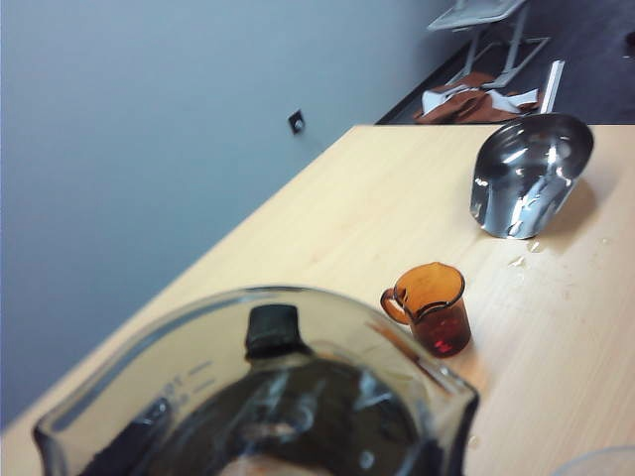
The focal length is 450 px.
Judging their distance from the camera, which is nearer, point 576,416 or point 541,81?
point 576,416

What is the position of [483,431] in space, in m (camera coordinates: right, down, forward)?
(0.114, 0.139, 0.327)

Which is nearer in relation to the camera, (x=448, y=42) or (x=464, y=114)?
(x=464, y=114)

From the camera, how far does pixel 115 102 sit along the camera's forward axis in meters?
1.523

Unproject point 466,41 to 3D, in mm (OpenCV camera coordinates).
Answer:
(965, -1359, 3101)

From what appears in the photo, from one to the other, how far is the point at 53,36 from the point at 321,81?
1.209 meters

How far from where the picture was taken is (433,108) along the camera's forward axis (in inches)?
99.43

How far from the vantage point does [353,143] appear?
80.3 centimetres

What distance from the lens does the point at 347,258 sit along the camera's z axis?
54.4 cm

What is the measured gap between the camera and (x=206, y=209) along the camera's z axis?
1.867m

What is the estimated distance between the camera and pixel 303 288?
20.68 inches

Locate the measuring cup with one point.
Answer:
(298, 397)

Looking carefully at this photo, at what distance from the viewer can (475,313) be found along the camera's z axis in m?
0.413

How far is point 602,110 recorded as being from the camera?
200.5 cm

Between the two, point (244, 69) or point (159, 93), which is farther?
point (244, 69)

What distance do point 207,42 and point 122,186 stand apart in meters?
0.645

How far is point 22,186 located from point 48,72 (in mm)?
352

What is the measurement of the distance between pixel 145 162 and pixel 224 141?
1.183 ft
